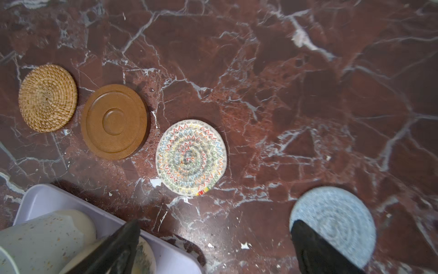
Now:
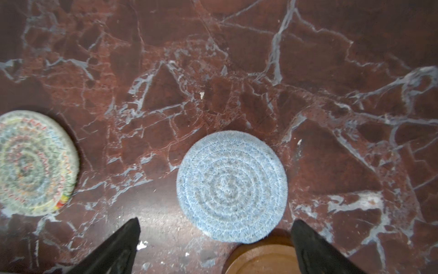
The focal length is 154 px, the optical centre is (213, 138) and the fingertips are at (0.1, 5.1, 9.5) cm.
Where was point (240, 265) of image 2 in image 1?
out of view
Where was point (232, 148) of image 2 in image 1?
[342, 202]
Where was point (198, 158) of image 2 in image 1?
[315, 199]
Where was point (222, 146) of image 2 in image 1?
[335, 198]
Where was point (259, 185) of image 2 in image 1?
[354, 235]
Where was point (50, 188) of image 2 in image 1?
[199, 179]
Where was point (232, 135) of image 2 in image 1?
[346, 194]
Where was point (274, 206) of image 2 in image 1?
[361, 255]
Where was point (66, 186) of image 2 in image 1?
[211, 182]
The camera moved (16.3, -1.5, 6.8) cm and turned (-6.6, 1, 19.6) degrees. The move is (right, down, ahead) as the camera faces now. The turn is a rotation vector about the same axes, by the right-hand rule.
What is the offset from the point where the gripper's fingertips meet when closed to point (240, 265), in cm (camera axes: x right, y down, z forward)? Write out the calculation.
In image 1: out of view, so can't triangulate
Depth by eye ≈ 15.3 cm
Right of the camera ≈ 2.7 cm
Down from the camera ≈ 11.8 cm
Offset = (right, down, depth) − fingertips = (2.7, 11.8, 15.3) − (0.1, 5.1, 9.5) = (2.6, 6.7, 5.8) cm
Between the fingers? no
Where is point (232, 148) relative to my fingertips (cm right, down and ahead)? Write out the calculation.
In image 1: (342, 202)
Lens distortion: small
Corrected for the turn = (342, 202) rotated by (6.6, -1, -19.6) degrees = (345, 138)
Shift in x = 345 − 232 = 113 px
Pixels from centre = 345 − 213 = 132 px
Depth = (focal length × move right − pixels from centre × move ahead) / shift = (154 × 16.3 − 132 × 6.8) / 113 = (2510.2 − 897.6) / 113 = 1612.6 / 113 = 14.3 cm
Right of the camera = (x − centre x) × depth / focal length = (232 − 213) × 14.3 / 154 = 1.8 cm
Down from the camera = (y − centre y) × depth / focal length = (148 − 138) × 14.3 / 154 = 0.9 cm
Offset = (right, down, depth) − fingertips = (1.8, 0.9, 14.3) − (0.1, 5.1, 9.5) = (1.7, -4.2, 4.8) cm
Between the fingers? no
